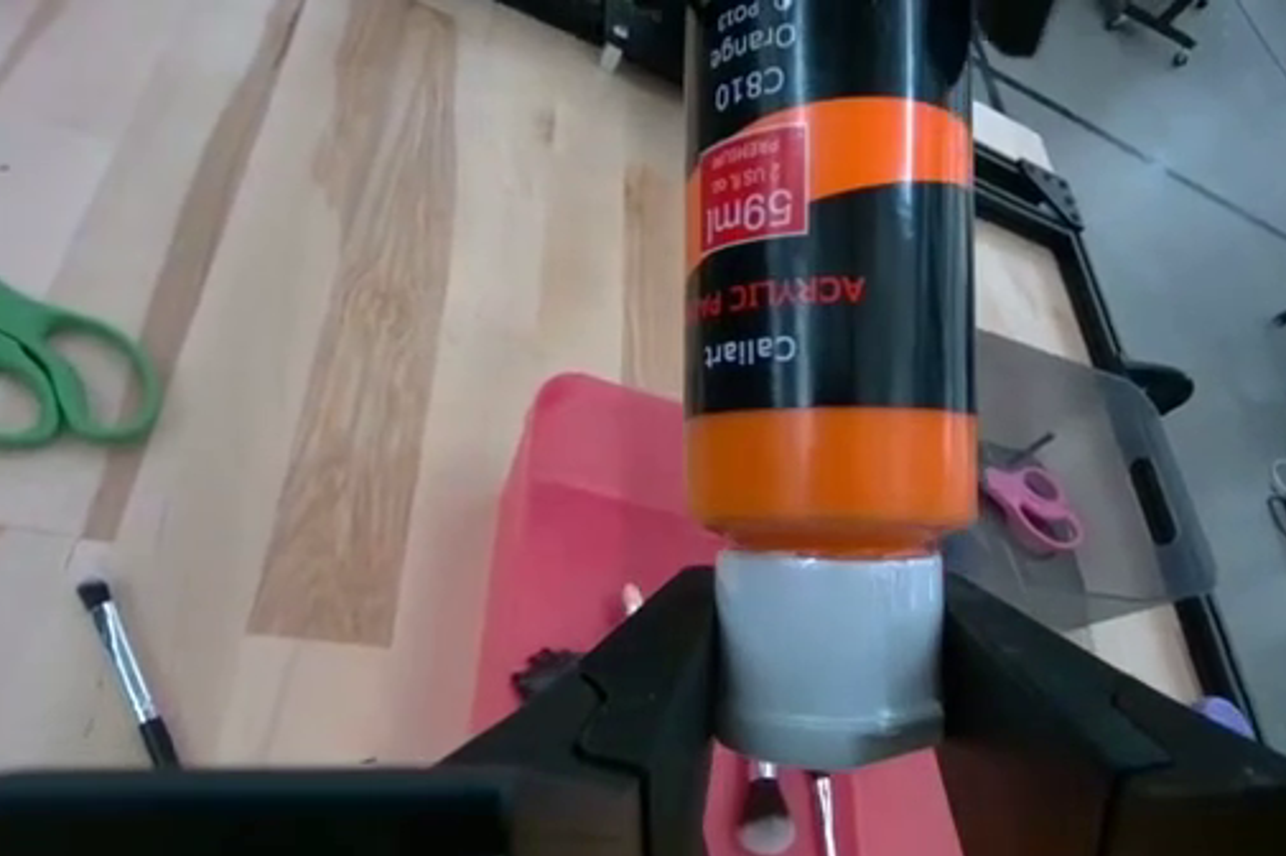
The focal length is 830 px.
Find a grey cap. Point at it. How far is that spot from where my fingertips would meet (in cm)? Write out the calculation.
Where the fingertips would meet: at (824, 603), depth ≈ 10.9 cm
Grey cap: at (826, 656), depth ≈ 8.4 cm
Ahead = object depth - fingertip depth = 8.4 - 10.9 = -2.5 cm
Right of the fingertips ≈ -0.2 cm
Down from the fingertips ≈ 0.1 cm
Total distance = sqrt(ahead^2 + right^2 + down^2) = sqrt((-2.5)^2 + (-0.2)^2 + 0.1^2) = 2.5 cm
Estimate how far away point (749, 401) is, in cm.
8.5
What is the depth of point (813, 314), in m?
0.08
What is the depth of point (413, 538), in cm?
32.1
